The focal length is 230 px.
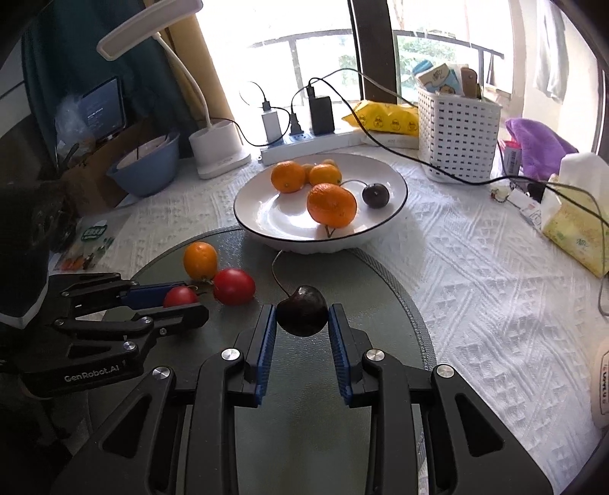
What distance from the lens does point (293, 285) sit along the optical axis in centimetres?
18.5

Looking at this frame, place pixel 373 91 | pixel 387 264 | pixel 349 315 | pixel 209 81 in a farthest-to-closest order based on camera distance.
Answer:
pixel 373 91
pixel 209 81
pixel 387 264
pixel 349 315

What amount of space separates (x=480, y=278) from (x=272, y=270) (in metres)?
0.180

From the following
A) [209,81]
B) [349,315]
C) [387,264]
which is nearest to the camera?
[349,315]

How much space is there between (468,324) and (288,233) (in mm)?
172

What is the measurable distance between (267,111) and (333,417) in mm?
406

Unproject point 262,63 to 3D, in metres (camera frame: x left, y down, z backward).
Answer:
(0.294, -1.425, -1.368)

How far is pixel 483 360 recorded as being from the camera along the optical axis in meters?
0.108

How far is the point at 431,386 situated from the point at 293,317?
7.2 cm

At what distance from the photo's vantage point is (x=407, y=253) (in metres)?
0.188

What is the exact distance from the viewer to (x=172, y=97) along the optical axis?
0.352 m

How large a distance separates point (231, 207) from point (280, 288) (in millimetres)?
156

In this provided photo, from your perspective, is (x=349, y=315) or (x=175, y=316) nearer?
(x=175, y=316)

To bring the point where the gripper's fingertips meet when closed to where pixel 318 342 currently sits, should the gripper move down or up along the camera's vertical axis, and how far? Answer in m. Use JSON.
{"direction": "down", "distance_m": 0.026}

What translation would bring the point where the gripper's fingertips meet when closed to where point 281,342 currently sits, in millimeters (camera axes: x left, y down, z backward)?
(15, 28, -22)

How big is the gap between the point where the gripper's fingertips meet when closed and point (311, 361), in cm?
3.7

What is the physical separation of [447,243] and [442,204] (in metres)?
0.059

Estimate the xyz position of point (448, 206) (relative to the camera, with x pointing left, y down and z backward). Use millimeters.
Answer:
(-161, -45, -216)

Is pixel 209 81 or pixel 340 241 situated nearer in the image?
pixel 340 241

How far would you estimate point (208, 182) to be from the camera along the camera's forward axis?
0.363 metres

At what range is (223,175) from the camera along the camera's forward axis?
1.214 ft

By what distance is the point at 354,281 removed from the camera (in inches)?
6.97

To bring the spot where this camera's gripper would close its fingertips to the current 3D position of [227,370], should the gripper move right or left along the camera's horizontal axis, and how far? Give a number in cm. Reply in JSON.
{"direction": "left", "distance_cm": 2.6}

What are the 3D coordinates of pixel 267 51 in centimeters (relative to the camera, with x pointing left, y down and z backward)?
(25.1, -148.7, -128.9)

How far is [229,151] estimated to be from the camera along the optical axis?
0.395 meters

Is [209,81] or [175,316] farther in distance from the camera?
[209,81]

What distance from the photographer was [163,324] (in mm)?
122
